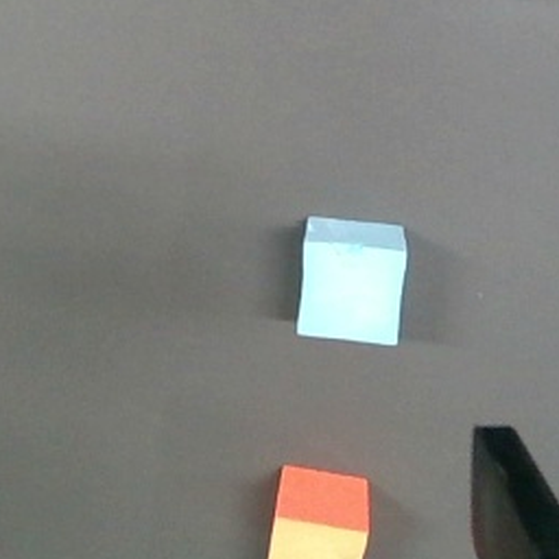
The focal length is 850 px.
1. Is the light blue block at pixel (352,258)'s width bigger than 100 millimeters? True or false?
false
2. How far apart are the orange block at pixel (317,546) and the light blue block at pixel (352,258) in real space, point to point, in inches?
7.7 inches
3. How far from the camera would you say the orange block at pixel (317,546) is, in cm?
54.2 centimeters
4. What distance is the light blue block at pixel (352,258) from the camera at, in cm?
50.0 centimeters
